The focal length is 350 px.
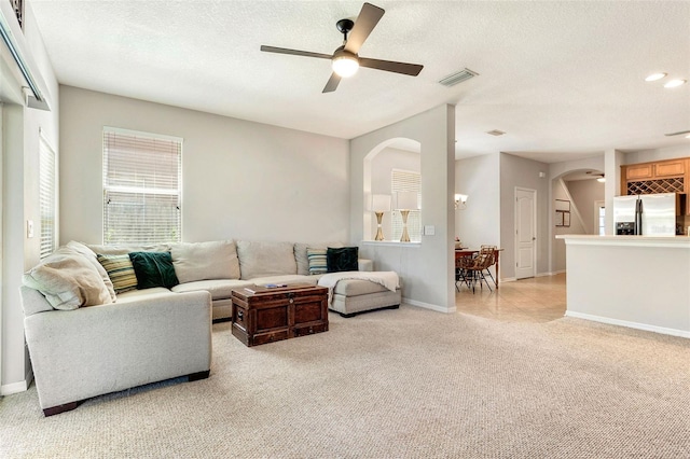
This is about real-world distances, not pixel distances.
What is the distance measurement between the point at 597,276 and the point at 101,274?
5463 millimetres

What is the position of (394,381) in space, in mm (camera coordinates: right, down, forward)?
(351, 1091, 2488)

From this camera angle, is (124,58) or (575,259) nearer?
(124,58)

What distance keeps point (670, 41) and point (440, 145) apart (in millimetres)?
2296

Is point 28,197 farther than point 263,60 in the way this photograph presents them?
No

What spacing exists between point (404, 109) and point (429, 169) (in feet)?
2.91

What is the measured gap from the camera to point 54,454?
1.70 meters

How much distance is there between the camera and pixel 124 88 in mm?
4055

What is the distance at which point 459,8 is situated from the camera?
8.27 feet

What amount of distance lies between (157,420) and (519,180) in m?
7.95

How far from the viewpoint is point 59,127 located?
3.93 meters

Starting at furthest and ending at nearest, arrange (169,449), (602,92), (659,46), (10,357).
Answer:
(602,92) > (659,46) > (10,357) > (169,449)

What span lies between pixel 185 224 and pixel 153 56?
2.15 metres

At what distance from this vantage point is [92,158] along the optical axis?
4.12 meters

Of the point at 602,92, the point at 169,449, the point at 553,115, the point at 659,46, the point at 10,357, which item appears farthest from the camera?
the point at 553,115

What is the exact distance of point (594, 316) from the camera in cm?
428

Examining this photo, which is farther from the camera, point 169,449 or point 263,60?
point 263,60

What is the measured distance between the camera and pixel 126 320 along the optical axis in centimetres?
223

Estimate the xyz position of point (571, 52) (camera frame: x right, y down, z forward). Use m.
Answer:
(2.04, -1.60, 3.13)

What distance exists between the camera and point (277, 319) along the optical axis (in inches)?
135

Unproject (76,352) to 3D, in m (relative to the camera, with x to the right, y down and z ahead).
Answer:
(-1.61, 0.74, 2.09)

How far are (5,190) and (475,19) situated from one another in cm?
356

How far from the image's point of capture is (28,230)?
250cm
